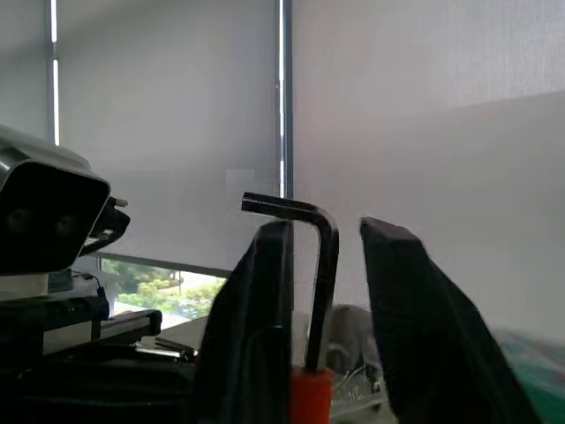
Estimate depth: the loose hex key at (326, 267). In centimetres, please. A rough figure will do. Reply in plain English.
I'd estimate 9 cm.
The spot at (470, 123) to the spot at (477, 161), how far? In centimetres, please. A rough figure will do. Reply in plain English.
That's roughly 6 cm.
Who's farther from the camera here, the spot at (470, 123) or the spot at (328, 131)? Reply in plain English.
The spot at (328, 131) is farther.
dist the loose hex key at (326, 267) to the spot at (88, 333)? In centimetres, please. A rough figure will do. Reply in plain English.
Just about 9 cm.
